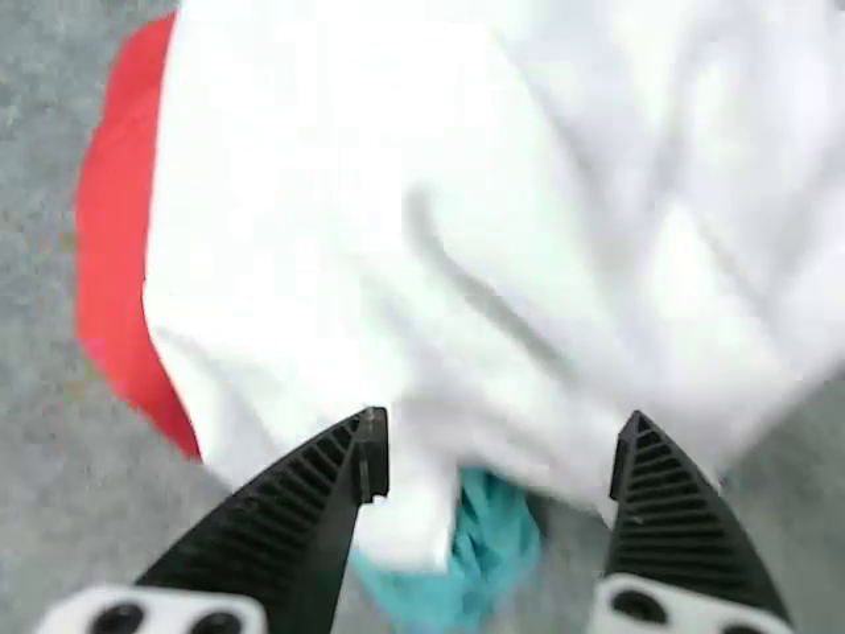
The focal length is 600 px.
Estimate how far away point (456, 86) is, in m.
0.183
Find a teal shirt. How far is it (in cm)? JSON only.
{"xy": [482, 556], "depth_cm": 17.0}
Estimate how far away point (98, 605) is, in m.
0.072
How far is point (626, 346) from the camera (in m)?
0.183
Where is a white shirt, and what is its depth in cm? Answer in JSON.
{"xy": [502, 225], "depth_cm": 18.1}
